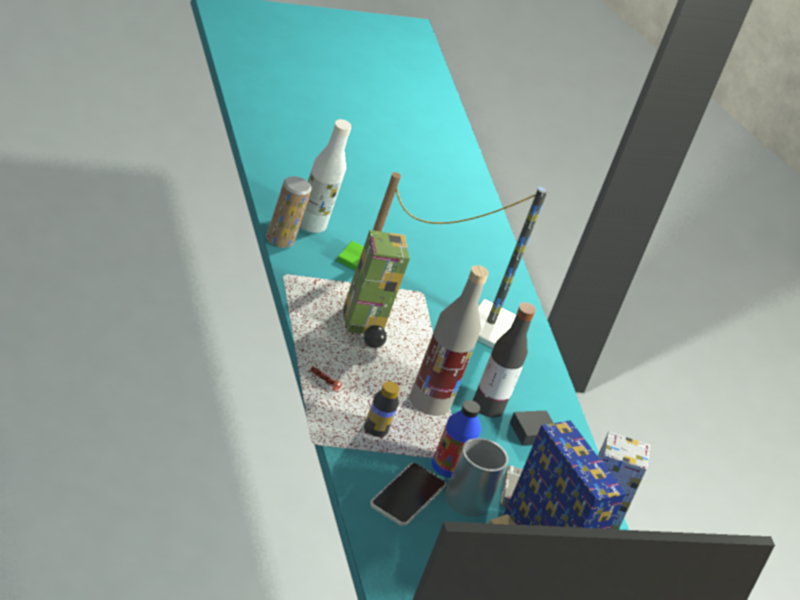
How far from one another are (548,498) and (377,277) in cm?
57.2

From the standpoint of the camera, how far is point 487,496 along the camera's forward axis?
4.455 metres

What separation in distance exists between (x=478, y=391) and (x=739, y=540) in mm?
744

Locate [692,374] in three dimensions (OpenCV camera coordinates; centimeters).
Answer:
(71.5, 18.2, 650.0)

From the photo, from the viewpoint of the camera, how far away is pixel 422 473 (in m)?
4.513

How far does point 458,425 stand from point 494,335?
1.353ft

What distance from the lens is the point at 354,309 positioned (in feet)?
15.532

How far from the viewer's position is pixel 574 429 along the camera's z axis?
4.362 metres

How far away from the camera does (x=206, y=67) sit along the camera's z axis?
694.0 cm

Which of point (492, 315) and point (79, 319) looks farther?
point (79, 319)

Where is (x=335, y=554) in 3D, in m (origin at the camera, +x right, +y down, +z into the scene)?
(-0.137, 0.541, 5.651)

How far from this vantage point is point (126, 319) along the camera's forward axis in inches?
238.49

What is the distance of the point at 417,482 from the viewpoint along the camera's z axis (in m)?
4.492

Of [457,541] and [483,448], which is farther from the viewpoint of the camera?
[483,448]

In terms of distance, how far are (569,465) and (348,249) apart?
2.700 ft

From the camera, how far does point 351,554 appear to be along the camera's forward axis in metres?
4.328

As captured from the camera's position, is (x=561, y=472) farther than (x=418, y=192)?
No
